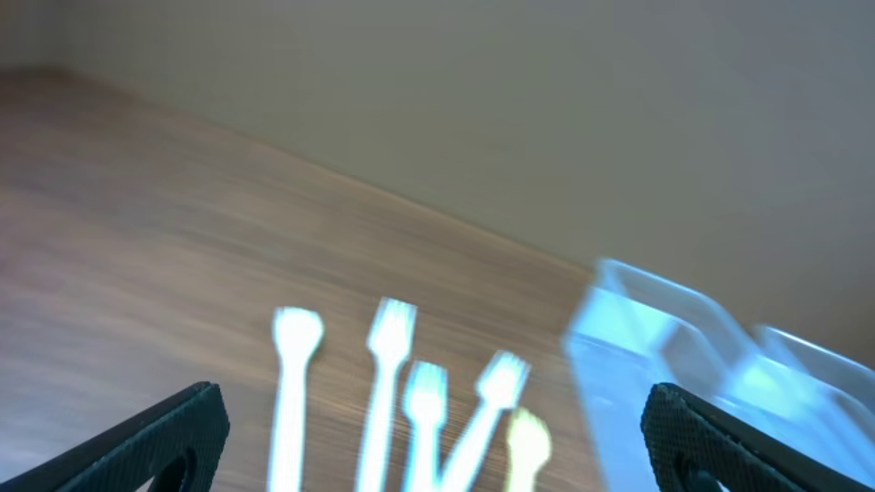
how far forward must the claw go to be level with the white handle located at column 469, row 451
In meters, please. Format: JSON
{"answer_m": 0.141}

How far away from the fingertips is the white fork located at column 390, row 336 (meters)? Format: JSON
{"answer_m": 0.282}

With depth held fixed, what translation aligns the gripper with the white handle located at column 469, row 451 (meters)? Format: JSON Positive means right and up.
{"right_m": 0.022, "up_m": -0.189}

